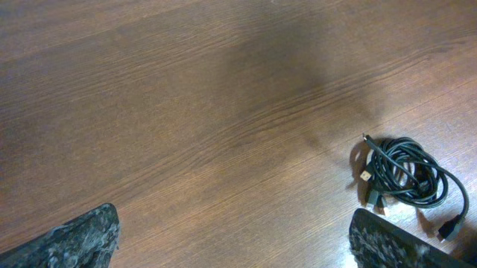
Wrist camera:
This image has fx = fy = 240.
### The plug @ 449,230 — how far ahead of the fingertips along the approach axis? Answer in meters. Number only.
0.198

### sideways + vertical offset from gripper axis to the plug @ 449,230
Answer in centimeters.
right by 32.7, then down by 22.5

